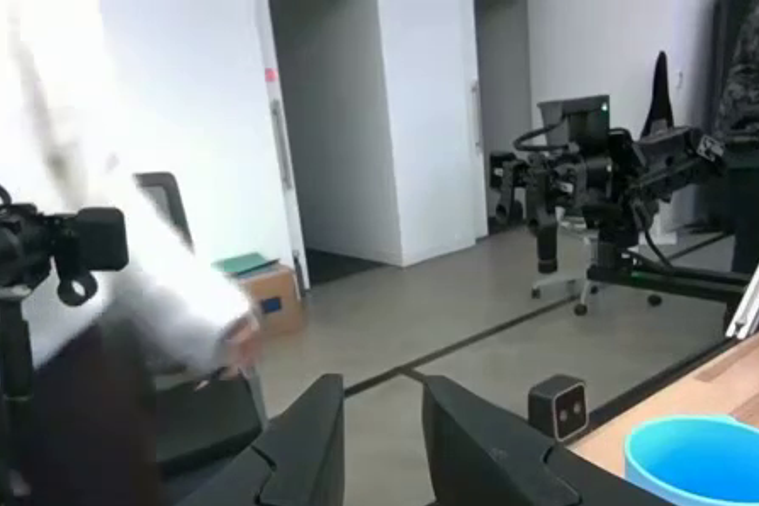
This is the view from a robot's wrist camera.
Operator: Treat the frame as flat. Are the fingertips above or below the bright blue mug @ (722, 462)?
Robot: above
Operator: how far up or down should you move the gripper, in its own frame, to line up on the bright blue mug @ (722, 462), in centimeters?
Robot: down 14.7 centimeters
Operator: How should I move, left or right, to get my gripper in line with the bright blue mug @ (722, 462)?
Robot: right
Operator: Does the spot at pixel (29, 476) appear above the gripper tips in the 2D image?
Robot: no
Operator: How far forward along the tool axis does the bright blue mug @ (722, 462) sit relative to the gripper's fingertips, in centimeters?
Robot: ~17.7 centimeters
